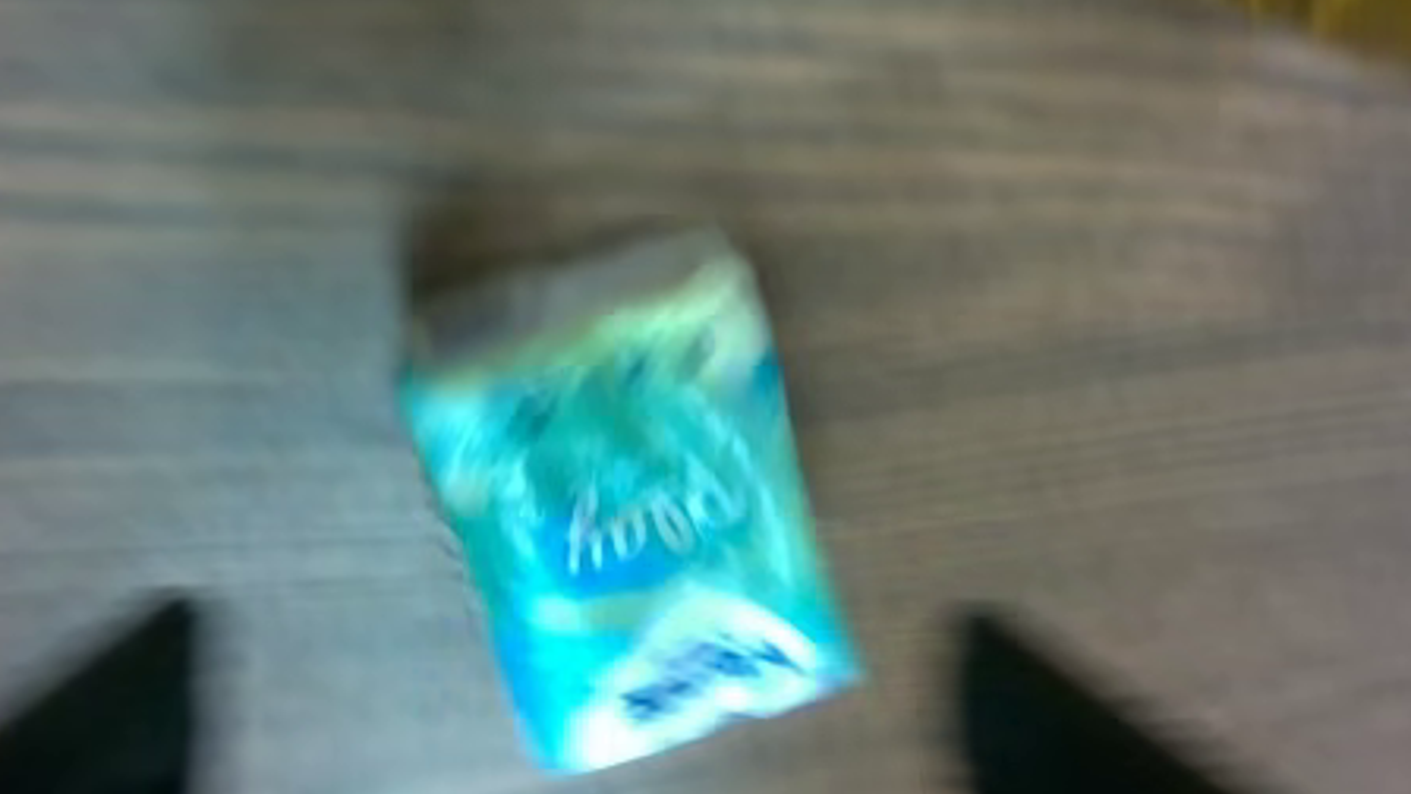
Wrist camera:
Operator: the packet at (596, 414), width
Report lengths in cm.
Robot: 4.9 centimeters
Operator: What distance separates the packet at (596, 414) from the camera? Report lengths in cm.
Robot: 13.9 centimeters
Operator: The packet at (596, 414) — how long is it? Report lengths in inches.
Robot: 3.0 inches
